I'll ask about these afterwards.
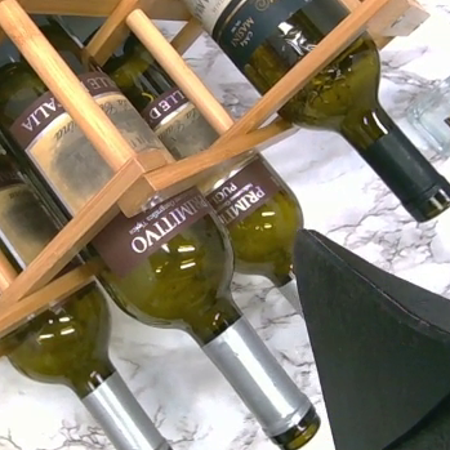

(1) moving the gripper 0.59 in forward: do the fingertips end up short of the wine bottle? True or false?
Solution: True
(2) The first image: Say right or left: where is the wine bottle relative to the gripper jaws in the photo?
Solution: Left
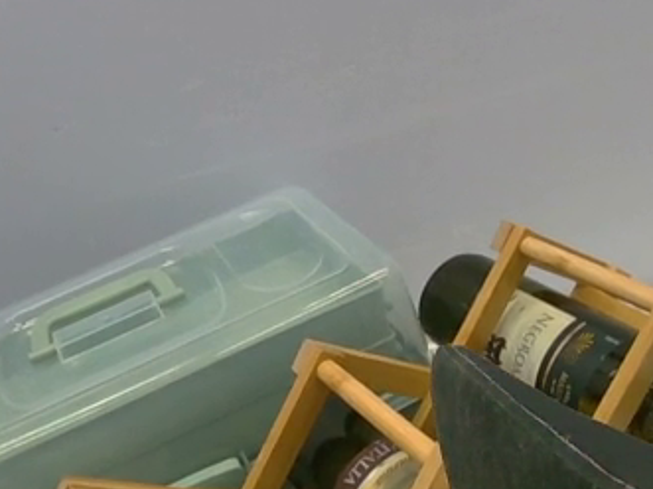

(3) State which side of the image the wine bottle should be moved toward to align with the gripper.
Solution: Left
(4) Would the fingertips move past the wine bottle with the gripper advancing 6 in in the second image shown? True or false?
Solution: True
